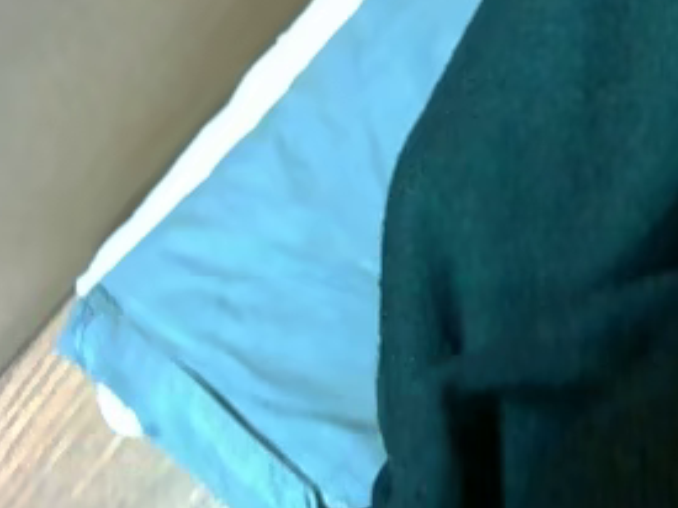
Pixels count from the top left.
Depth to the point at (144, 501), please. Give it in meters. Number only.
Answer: 0.459
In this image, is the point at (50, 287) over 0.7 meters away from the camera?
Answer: No
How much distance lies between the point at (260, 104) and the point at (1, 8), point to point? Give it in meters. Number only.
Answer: 0.114
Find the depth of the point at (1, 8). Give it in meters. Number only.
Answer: 0.377
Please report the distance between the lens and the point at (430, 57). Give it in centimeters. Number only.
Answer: 37.1
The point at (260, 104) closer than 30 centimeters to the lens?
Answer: No
